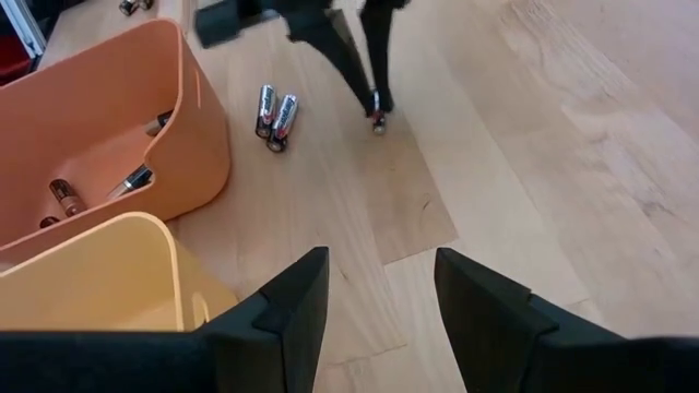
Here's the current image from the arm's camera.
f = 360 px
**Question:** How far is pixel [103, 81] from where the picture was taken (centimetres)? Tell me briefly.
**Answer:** I'd estimate 29.2 centimeters.

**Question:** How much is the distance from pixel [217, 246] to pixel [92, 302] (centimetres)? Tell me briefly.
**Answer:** Close to 7.7 centimeters.

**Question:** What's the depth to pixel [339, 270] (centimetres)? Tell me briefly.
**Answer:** 21.4 centimeters from the camera.

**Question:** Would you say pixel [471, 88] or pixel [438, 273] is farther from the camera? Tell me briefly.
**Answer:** Pixel [471, 88] is deeper.

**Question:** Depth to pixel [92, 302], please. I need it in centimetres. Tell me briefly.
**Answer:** The depth is 20.4 centimeters.

